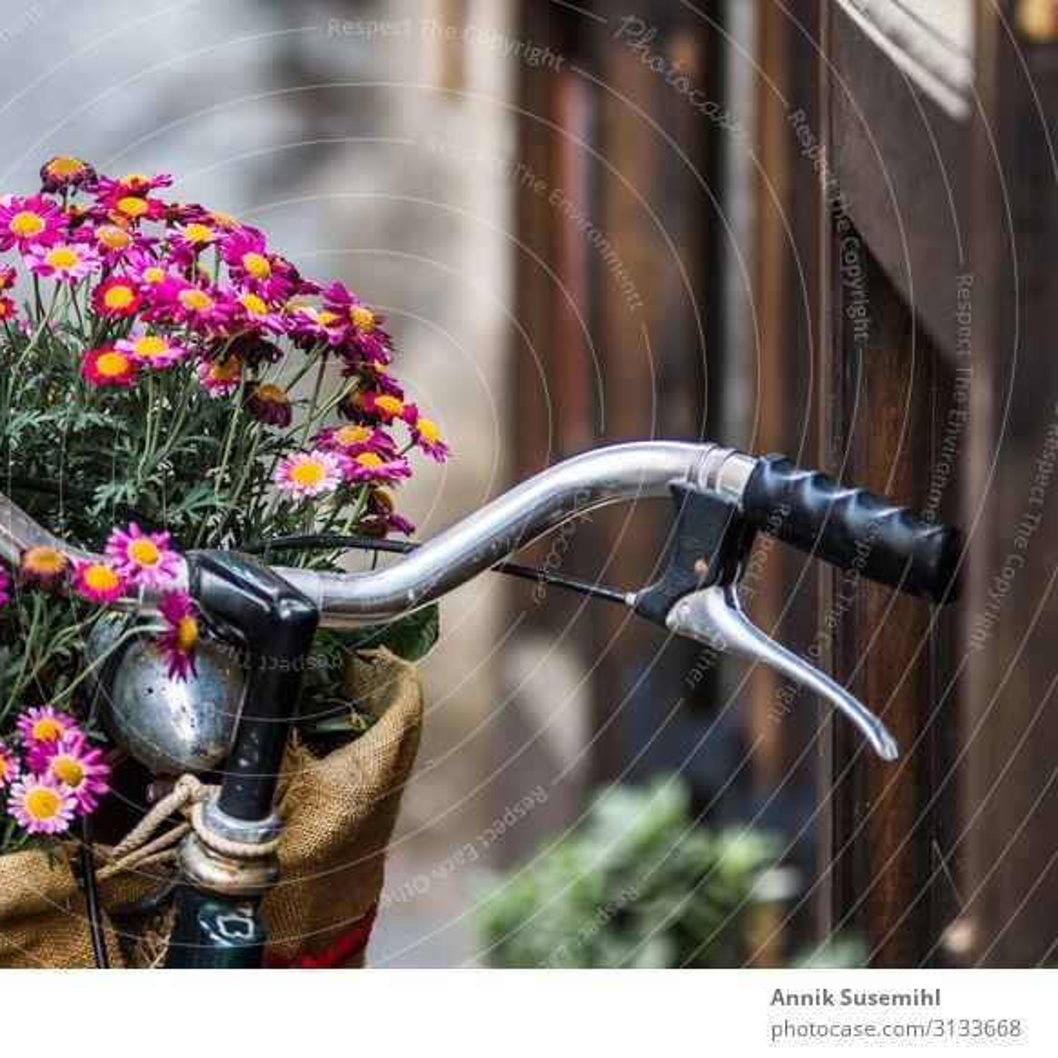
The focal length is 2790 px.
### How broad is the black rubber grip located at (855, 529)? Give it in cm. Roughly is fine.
4

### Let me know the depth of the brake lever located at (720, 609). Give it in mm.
1386

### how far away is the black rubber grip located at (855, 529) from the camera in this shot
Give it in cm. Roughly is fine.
135

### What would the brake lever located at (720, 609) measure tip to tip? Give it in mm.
174

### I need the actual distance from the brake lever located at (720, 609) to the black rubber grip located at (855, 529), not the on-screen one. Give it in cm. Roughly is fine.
8

